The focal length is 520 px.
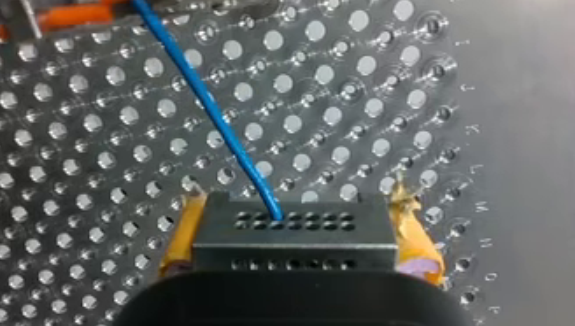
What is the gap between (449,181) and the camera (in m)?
0.26

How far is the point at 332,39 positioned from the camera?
24.6cm

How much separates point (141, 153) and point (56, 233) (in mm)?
71

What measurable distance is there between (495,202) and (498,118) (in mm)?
43

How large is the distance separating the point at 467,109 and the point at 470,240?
69 millimetres

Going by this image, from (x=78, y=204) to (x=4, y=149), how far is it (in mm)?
47

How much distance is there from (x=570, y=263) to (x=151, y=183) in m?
0.22

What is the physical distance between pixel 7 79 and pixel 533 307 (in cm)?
29.7

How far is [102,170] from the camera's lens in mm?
279

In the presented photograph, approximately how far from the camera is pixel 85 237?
0.961ft

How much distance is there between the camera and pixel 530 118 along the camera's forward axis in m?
0.25

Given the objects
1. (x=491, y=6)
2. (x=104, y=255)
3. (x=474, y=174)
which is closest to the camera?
(x=491, y=6)

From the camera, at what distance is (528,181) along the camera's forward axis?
10.07 inches

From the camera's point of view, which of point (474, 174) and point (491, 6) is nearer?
point (491, 6)

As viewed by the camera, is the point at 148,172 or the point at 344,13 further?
the point at 148,172

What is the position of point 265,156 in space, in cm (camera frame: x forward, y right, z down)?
(26.7, -1.1, -0.3)

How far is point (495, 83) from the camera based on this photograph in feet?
0.80

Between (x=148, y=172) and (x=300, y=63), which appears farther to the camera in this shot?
(x=148, y=172)

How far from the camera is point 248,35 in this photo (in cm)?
25.0

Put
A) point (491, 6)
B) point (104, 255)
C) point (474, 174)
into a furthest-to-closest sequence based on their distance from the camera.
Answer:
point (104, 255) → point (474, 174) → point (491, 6)

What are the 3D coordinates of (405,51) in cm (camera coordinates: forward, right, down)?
(24.3, 5.4, -5.1)

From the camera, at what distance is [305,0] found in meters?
0.24

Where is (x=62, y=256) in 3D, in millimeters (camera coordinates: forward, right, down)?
(299, -128, 53)
